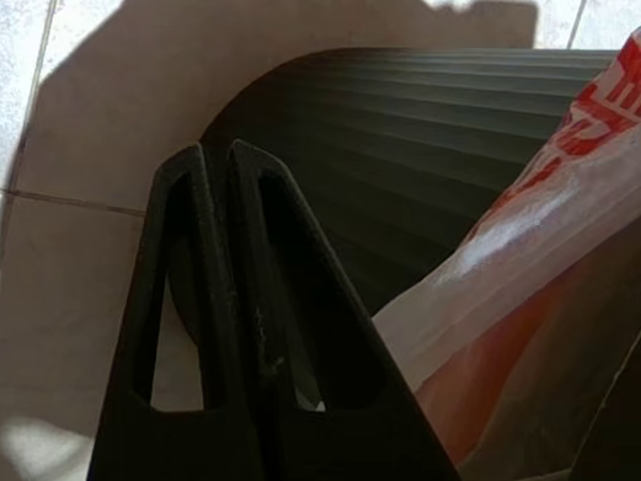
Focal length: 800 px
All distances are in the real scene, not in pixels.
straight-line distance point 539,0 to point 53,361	33.3 centimeters.
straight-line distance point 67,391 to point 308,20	22.8 centimeters.
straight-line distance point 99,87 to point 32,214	6.9 centimeters.
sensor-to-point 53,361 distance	39.4 centimeters.
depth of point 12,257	36.9 centimeters.
